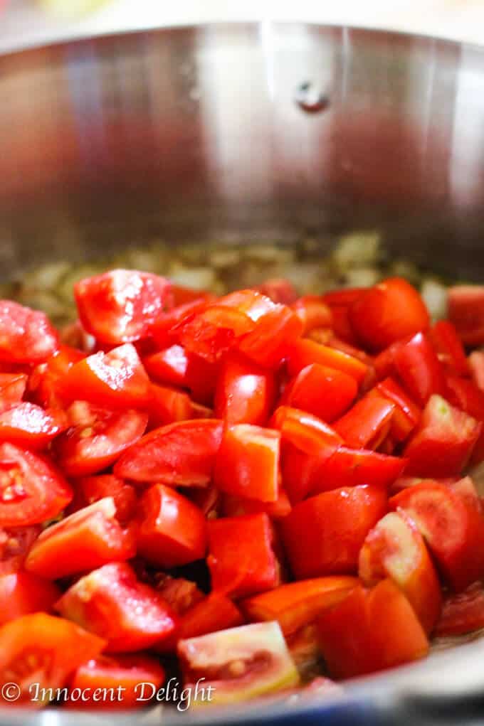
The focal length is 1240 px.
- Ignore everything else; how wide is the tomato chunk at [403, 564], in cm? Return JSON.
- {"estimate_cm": 2.0}
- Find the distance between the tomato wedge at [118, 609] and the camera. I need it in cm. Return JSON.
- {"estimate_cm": 33.9}
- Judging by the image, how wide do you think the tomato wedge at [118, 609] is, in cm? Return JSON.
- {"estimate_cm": 2.3}
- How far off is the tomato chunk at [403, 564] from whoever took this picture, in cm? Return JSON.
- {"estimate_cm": 35.3}
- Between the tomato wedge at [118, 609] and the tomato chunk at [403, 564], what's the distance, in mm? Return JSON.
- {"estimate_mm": 81}
